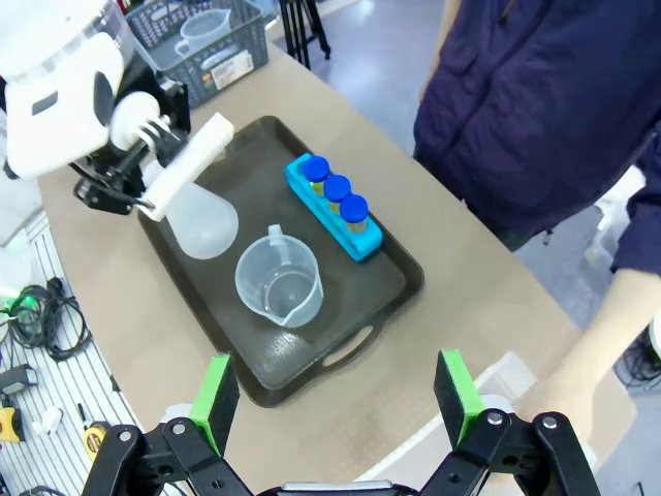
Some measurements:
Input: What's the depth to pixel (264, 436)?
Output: 0.465 metres.
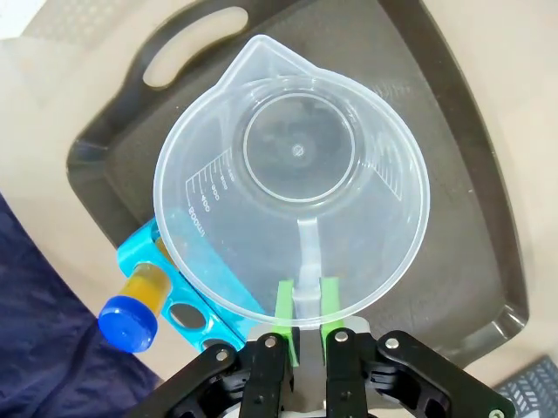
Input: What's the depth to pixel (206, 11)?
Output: 0.163 metres.
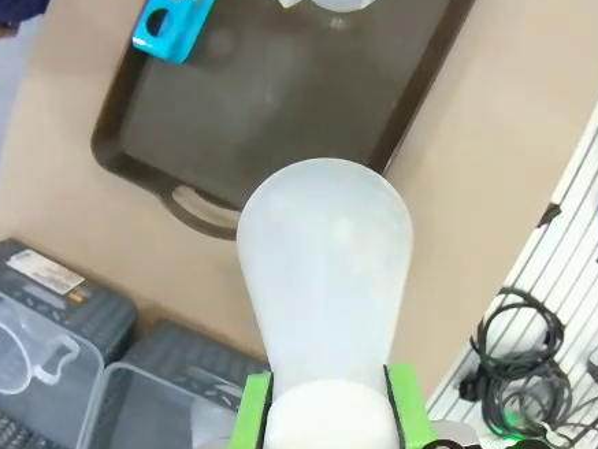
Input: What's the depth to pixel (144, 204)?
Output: 0.530 metres.
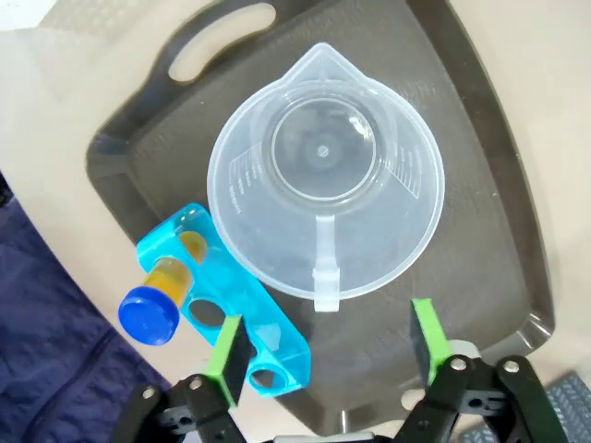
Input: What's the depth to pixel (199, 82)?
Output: 0.221 metres.
